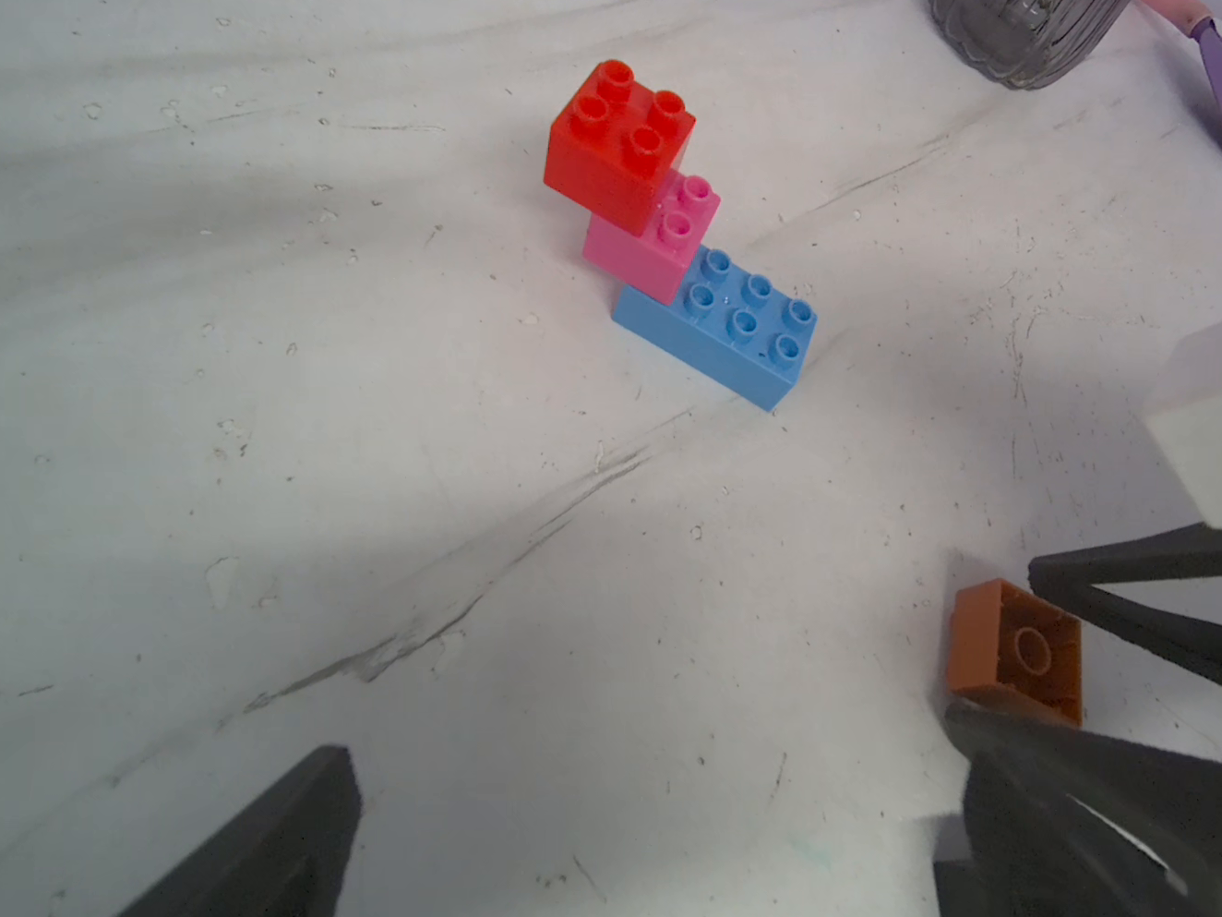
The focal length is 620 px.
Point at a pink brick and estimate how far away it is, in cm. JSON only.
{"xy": [650, 259], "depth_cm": 18.4}
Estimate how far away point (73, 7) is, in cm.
19.6
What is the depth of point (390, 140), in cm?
21.3
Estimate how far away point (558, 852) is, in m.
0.148
